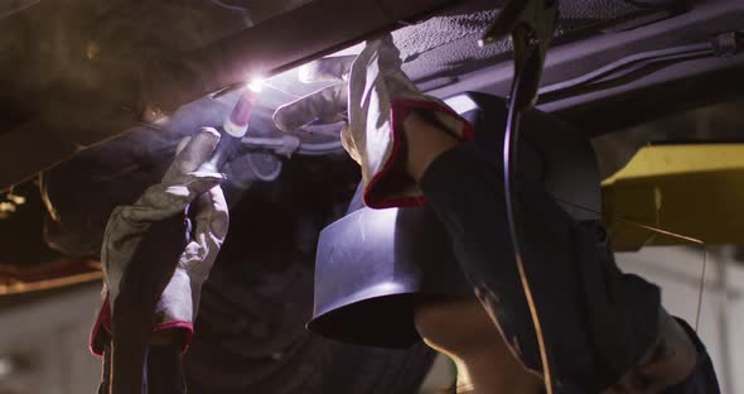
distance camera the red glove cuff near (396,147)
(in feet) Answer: 4.0 ft
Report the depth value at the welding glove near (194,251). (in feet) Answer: 5.2 ft
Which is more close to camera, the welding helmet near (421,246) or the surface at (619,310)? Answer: the surface at (619,310)
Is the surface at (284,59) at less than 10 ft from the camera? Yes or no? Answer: yes
